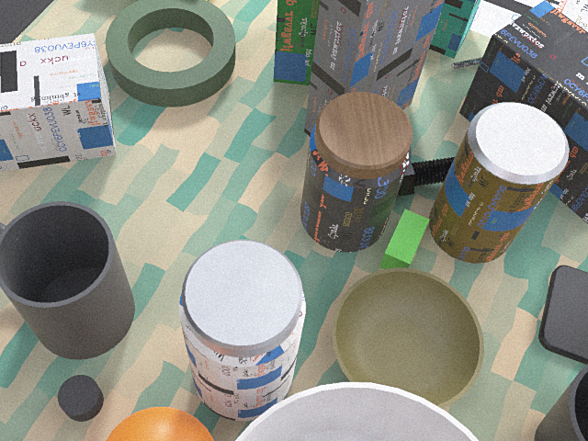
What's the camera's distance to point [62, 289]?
Approximately 20.2 inches.
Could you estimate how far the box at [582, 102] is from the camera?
Approximately 20.1 inches.
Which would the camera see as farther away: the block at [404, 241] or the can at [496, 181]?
The block.
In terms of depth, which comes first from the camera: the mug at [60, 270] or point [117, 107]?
The mug at [60, 270].
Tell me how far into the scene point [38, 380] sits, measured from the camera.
Approximately 19.0 inches.
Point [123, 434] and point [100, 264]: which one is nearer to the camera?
Point [123, 434].
